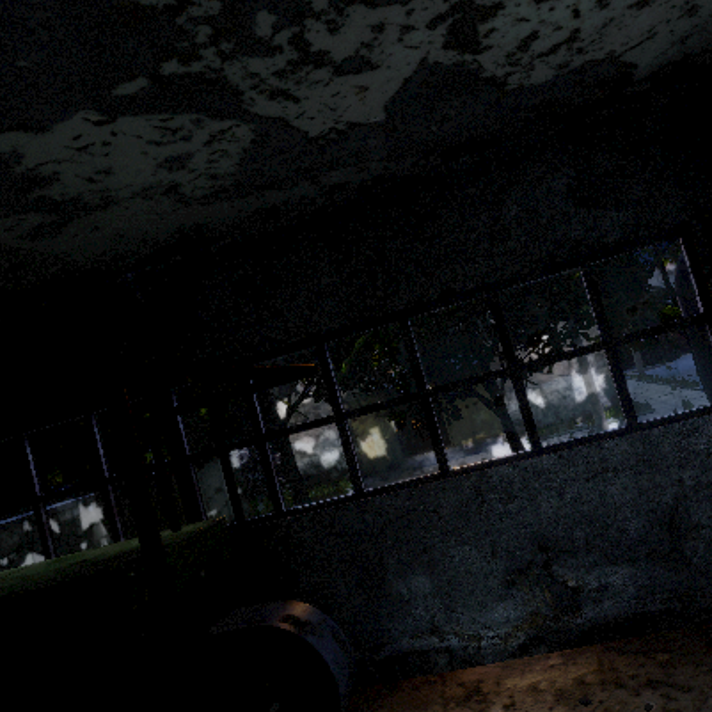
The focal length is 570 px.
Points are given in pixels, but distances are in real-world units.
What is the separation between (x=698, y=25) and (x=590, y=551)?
6.41m

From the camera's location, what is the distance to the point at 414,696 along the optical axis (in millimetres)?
7540

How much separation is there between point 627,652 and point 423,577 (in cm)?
277

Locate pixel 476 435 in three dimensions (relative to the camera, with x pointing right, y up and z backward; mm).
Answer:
(6599, -4323, -29992)

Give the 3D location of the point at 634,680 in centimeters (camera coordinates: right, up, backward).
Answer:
(327, -380, -636)

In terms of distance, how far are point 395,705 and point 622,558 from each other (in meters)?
3.59

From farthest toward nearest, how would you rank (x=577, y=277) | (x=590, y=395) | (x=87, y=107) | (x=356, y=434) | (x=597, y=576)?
(x=356, y=434), (x=590, y=395), (x=577, y=277), (x=597, y=576), (x=87, y=107)

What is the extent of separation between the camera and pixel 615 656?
22.9 feet

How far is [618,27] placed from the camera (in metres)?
5.50

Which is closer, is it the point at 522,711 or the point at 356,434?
the point at 522,711

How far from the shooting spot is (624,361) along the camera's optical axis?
55833 mm

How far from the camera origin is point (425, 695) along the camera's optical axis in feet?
24.6

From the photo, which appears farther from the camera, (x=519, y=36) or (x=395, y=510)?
(x=395, y=510)

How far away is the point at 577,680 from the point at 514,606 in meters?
1.20

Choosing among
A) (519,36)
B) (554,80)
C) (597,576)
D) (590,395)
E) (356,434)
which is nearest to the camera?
(519,36)

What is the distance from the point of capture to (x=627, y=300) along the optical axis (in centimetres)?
1224

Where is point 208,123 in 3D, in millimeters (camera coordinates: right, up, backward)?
(-1368, 2203, -5539)

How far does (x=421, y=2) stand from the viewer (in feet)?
14.8

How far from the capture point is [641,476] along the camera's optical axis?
724 cm

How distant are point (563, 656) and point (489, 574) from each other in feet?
4.55

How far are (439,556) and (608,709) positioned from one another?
270 cm

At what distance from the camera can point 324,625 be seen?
657 cm

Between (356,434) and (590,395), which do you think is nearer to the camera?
(590,395)
